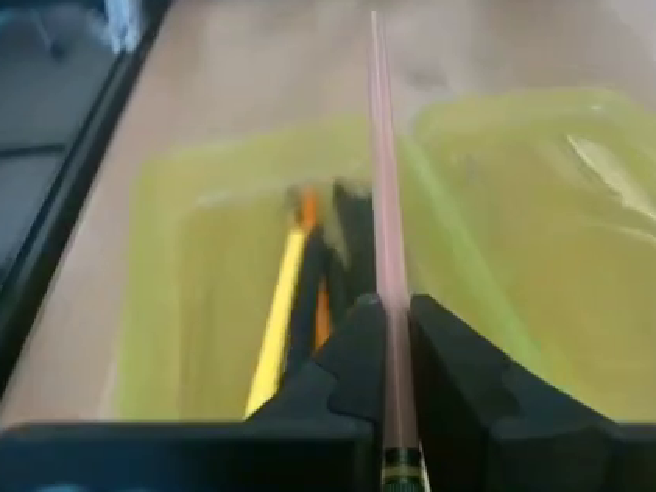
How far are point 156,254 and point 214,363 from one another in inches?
3.15

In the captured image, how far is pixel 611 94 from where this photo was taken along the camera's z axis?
316 millimetres

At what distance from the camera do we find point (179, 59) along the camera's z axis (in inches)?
16.35

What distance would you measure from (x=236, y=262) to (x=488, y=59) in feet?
0.787

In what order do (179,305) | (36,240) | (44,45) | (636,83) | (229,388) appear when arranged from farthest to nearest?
(44,45) → (636,83) → (36,240) → (179,305) → (229,388)

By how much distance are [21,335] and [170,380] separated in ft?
0.286

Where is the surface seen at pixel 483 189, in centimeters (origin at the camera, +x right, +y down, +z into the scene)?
(8.6, -3.1, 27.5)

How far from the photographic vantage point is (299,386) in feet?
0.220

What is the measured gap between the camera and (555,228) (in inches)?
9.87

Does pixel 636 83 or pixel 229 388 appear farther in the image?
pixel 636 83

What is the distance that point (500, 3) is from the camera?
0.414 m

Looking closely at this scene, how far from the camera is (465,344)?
79 millimetres

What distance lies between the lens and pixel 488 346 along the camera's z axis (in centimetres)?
7.9

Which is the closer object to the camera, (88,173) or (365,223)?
(365,223)

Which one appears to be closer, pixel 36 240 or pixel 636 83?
pixel 36 240

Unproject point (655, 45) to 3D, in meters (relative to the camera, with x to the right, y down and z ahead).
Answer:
(0.235, -0.144, 0.347)

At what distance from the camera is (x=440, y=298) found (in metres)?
0.231

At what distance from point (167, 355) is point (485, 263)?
15.4cm

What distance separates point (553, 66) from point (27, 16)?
0.488 metres

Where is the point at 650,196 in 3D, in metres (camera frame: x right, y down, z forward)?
(0.170, -0.026, 0.256)

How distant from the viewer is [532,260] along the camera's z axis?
240 millimetres

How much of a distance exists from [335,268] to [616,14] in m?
0.325

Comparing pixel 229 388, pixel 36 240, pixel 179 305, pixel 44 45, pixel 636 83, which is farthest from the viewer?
pixel 44 45
